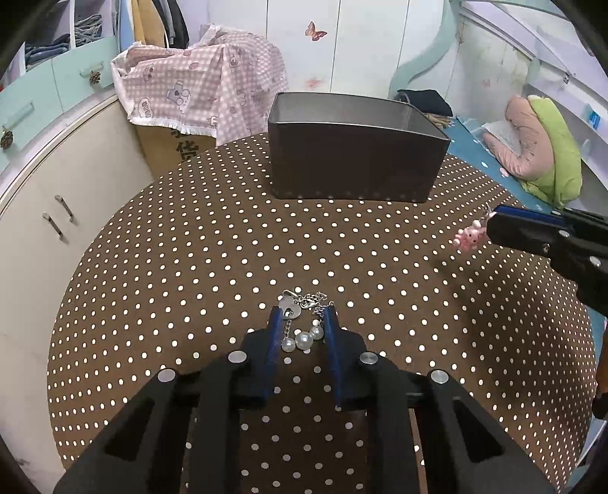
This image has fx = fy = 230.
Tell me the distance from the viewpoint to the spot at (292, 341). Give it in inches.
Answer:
4.8 inches
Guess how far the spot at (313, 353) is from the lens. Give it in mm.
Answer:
120 millimeters
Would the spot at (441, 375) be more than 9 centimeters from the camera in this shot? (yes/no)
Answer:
No
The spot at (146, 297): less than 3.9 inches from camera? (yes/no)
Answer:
No
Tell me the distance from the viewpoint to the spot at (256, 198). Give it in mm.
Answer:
196 millimeters
